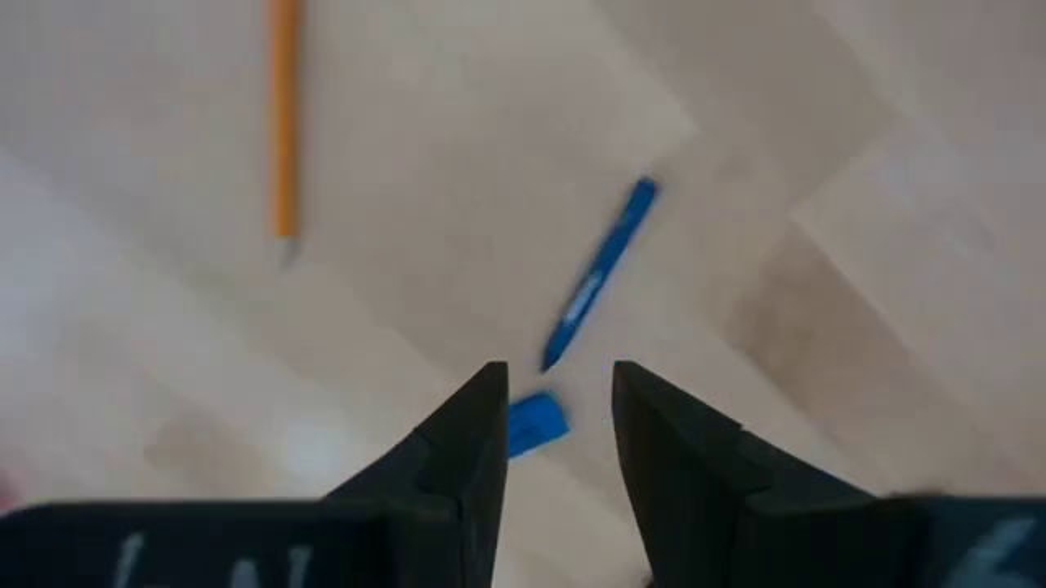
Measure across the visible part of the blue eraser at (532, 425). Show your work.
Real size ≈ 2.2 cm
Opposite edges: (521, 399), (540, 444)
Size in the image = √((540 − 521)² + (444 − 399)²) = 49 px
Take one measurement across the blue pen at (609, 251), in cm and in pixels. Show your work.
Real size ≈ 8.7 cm
Opposite edges: (541, 367), (652, 180)
Size in the image = √((652 − 541)² + (367 − 180)²) = 217 px
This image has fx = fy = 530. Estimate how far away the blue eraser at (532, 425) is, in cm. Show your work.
Distance from the camera = focal length × real size ÷ size in the image = 530 × 2.2 ÷ 49 = 23.8 cm
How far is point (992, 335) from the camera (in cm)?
20.2
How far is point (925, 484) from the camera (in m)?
0.23
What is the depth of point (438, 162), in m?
0.20
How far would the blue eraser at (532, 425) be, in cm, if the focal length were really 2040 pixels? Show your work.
Distance from the camera = focal length × real size ÷ size in the image = 2040 × 2.2 ÷ 49 = 91.6 cm
